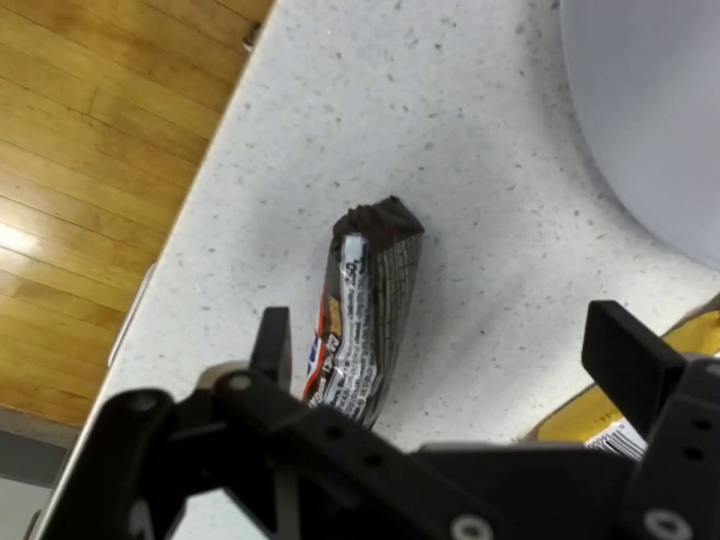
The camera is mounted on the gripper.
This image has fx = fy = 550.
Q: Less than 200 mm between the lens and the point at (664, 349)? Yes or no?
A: Yes.
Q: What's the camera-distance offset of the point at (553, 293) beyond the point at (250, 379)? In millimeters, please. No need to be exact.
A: 105 mm.
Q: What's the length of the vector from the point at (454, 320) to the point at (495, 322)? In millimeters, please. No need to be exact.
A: 17 mm.
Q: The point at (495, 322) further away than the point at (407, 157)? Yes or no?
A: Yes.
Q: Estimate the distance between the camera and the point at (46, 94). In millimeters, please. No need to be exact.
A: 1014 mm.
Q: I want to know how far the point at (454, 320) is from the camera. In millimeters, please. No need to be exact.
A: 222 mm.
